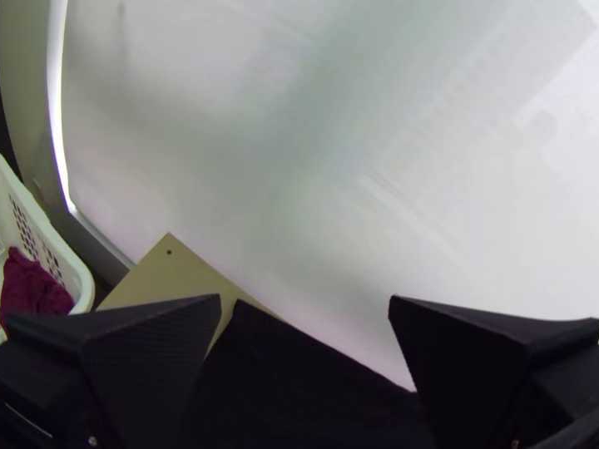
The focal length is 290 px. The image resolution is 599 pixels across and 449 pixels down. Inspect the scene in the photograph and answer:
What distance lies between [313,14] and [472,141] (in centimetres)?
17.5

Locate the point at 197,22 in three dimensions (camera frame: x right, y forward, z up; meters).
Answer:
(-0.105, 0.226, 0.207)

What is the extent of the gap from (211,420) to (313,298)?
238 millimetres

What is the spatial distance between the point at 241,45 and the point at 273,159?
0.419 feet

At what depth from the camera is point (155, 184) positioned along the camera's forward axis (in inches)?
16.45

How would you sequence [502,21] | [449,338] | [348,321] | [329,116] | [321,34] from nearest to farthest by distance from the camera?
1. [449,338]
2. [502,21]
3. [321,34]
4. [329,116]
5. [348,321]

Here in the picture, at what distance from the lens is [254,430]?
0.989ft

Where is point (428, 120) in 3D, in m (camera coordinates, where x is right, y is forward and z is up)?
(0.110, 0.218, 0.090)

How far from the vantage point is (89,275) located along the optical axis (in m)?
0.319

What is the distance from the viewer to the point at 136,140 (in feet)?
1.225

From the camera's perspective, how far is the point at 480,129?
0.659 feet

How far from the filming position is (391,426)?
0.380m

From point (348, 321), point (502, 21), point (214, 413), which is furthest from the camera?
point (348, 321)

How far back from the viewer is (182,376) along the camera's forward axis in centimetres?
7.5

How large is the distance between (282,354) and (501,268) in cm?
31.4

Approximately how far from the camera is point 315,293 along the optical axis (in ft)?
1.395

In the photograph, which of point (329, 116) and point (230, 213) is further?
point (230, 213)

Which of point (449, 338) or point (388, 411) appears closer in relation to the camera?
point (449, 338)

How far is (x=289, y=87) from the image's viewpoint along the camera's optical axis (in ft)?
0.810

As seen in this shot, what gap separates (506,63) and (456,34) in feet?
0.154

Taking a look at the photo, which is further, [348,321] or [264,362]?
[348,321]

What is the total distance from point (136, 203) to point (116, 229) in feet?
0.627

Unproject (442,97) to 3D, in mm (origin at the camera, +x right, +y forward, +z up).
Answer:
(118, 200, 106)
